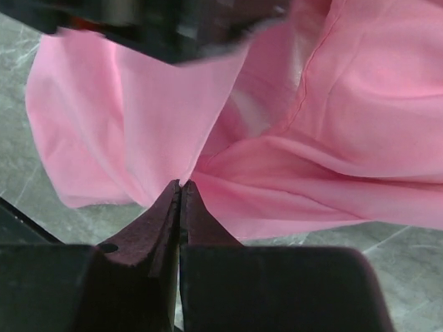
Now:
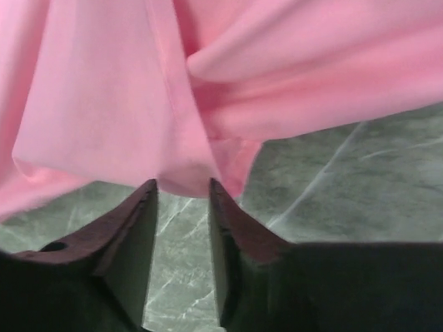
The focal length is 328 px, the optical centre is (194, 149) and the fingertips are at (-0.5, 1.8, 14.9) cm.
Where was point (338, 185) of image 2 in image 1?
[384, 260]
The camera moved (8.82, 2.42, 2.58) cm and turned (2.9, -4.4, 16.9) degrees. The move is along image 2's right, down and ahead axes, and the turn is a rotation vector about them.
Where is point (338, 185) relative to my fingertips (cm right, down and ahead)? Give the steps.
Match in image 1: (384, 260)
Lens distortion: small
Without the rotation = (384, 260) rotated by (-2.9, 4.4, -16.9) degrees = (451, 217)
Disparity in x = 451 - 338 = 113 px
Pixels from centre = 451 - 194 = 257 px
Depth = (focal length * move right - pixels from centre * move ahead) / disparity = (328 * 8.82 - 257 * 2.58) / 113 = (2892.96 - 663.06) / 113 = 2229.9 / 113 = 19.7 cm
Right of the camera = (x - centre x) * depth / focal length = (338 - 194) * 19.7 / 328 = 8.6 cm
Down from the camera = (y - centre y) * depth / focal length = (185 - 149) * 19.7 / 328 = 2.2 cm
From the fingertips = (right, down, depth) - fingertips = (8.6, 2.2, 19.7) - (-0.5, 1.8, 14.9) = (9.1, 0.4, 4.8) cm
Between the fingers? no
